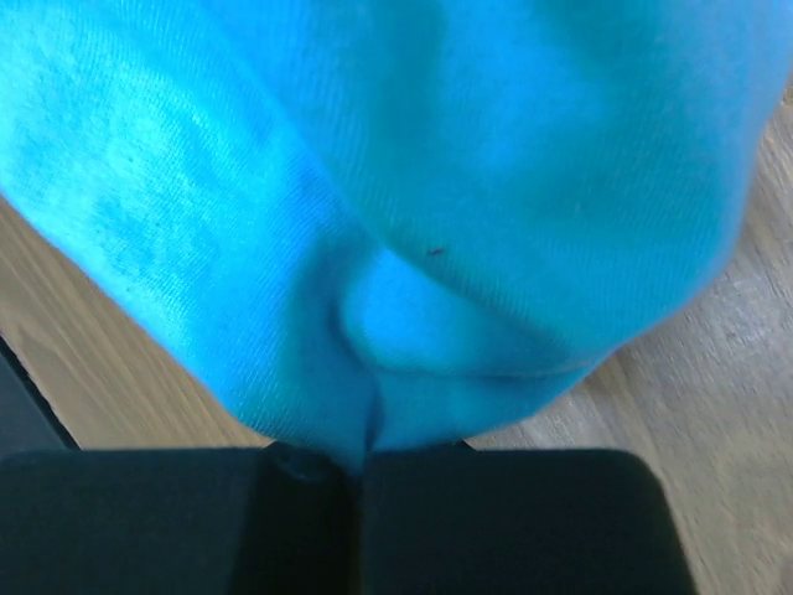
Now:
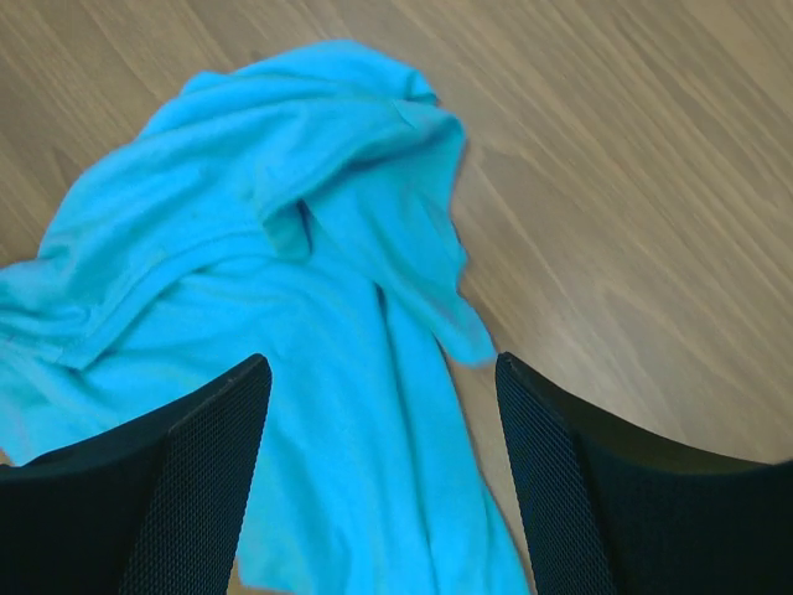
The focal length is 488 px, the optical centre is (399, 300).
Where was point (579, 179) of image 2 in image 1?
out of view
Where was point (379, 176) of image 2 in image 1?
out of view
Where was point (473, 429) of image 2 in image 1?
out of view
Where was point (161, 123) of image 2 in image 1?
out of view
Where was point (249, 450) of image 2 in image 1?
on the gripper
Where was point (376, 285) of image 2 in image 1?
out of view
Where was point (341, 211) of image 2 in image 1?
out of view
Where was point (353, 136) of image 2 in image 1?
out of view
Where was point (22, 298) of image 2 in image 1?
out of view
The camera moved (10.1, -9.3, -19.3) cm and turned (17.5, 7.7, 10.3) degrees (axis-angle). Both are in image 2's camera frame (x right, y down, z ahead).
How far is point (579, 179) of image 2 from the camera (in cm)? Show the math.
In image 1: out of view, so can't triangulate
Depth by eye ≈ 27.3 cm
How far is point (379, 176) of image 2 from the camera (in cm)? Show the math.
In image 1: out of view, so can't triangulate
Depth by eye ≈ 26.7 cm
